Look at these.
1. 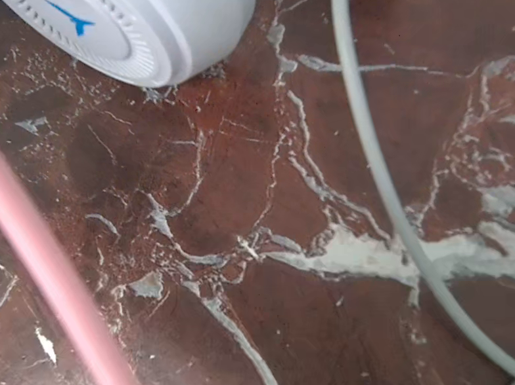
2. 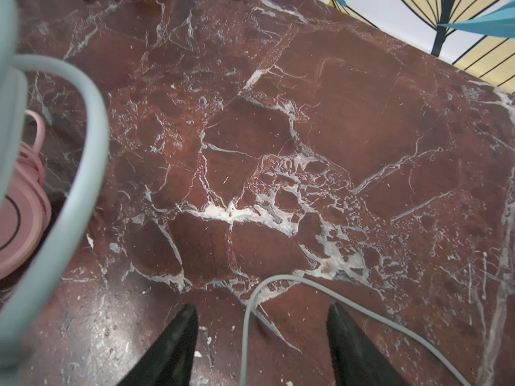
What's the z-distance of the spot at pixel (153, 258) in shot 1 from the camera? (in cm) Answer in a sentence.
Along the camera's viewing axis, the spot at pixel (153, 258) in shot 1 is 17 centimeters out.

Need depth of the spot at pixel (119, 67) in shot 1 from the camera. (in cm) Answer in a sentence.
Measured from the camera, the spot at pixel (119, 67) in shot 1 is 16 centimeters away.

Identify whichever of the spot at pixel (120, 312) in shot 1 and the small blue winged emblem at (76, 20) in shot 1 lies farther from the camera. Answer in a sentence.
Of the spot at pixel (120, 312) in shot 1 and the small blue winged emblem at (76, 20) in shot 1, the one sitting further away is the spot at pixel (120, 312) in shot 1.

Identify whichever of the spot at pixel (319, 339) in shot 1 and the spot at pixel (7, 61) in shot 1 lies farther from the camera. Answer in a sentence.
Ranking the spot at pixel (319, 339) in shot 1 and the spot at pixel (7, 61) in shot 1 by depth, the farther comes out as the spot at pixel (7, 61) in shot 1.

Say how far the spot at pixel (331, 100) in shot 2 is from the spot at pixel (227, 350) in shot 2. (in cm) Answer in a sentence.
From the spot at pixel (331, 100) in shot 2 to the spot at pixel (227, 350) in shot 2 it is 26 centimeters.

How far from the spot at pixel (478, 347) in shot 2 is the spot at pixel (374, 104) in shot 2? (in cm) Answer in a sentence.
The distance of the spot at pixel (374, 104) in shot 2 from the spot at pixel (478, 347) in shot 2 is about 22 centimeters.

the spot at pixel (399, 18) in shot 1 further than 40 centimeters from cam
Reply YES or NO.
NO.

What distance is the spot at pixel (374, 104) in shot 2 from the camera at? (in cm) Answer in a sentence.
Judging by eye, the spot at pixel (374, 104) in shot 2 is 24 centimeters from the camera.

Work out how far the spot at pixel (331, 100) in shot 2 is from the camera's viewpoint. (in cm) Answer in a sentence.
Judging by eye, the spot at pixel (331, 100) in shot 2 is 25 centimeters from the camera.

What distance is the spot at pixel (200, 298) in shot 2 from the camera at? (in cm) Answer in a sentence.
The spot at pixel (200, 298) in shot 2 appears at a camera distance of 19 centimeters.

